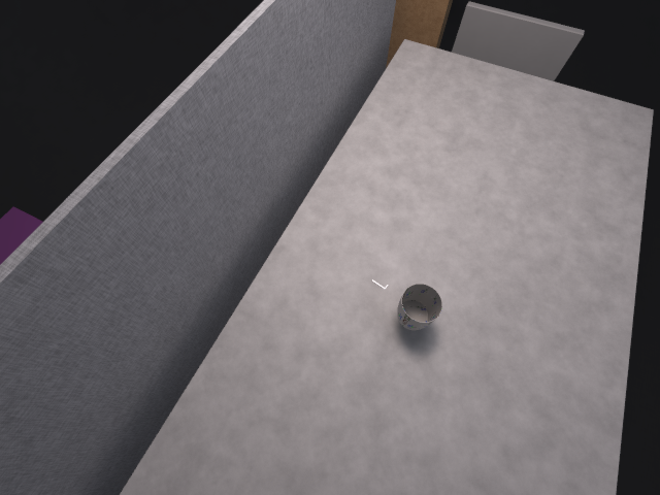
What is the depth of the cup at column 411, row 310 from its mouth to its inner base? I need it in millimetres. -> 107 mm
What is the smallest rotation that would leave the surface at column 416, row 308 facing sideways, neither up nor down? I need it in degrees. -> 89°
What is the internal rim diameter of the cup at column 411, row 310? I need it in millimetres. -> 96 mm
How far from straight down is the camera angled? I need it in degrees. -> 27°
